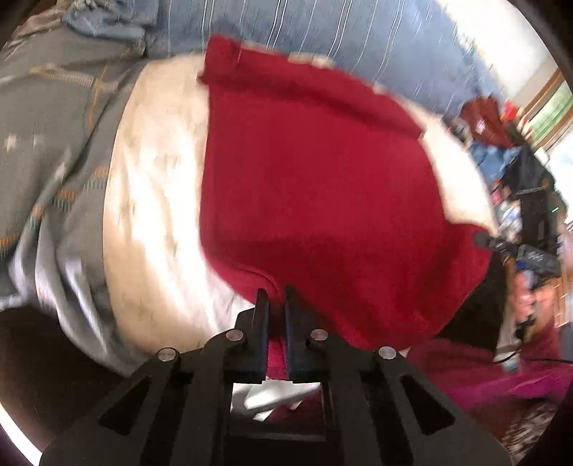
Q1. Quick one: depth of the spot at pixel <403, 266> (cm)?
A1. 19.3 cm.

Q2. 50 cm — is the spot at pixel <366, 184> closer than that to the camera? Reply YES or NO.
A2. YES.

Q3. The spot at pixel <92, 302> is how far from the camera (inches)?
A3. 4.4 in.

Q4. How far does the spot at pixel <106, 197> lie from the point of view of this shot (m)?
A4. 0.141 m.

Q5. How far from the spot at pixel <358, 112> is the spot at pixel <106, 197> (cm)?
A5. 32.3 cm.

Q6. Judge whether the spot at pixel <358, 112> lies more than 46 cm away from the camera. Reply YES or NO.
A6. NO.

